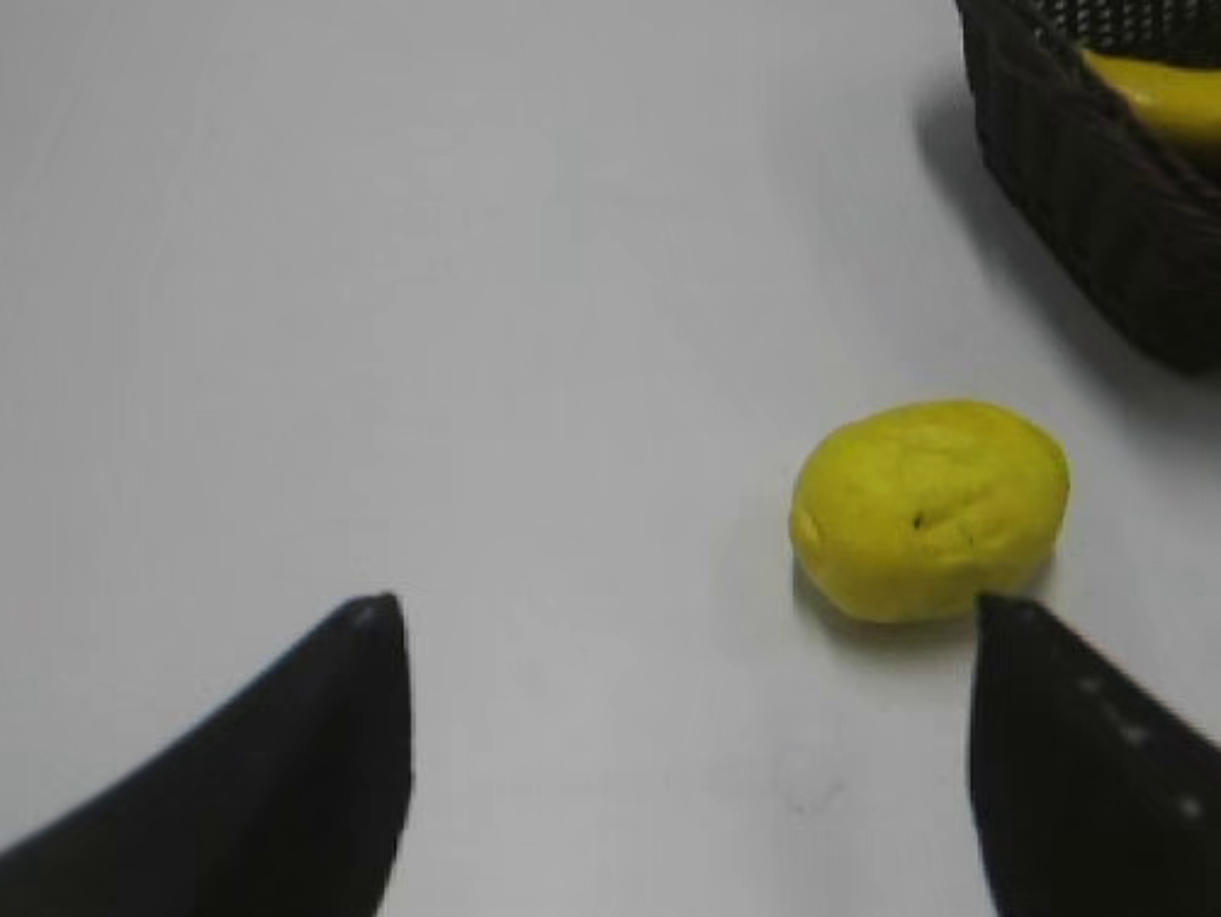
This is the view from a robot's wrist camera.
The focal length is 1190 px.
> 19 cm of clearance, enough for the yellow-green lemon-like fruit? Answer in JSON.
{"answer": true}
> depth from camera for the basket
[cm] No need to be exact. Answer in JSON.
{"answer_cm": 36}
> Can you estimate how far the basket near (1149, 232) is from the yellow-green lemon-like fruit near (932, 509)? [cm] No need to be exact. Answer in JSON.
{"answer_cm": 11}
